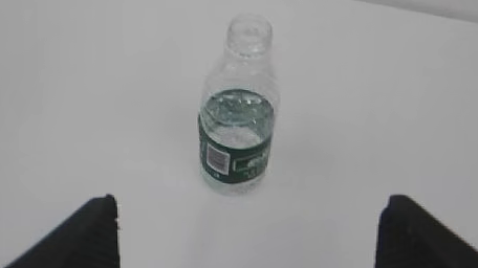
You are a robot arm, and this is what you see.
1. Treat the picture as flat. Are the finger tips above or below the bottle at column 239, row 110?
Below
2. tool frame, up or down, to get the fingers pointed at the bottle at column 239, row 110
Down
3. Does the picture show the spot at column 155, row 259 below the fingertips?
Yes
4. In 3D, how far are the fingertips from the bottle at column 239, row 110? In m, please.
Roughly 0.256 metres
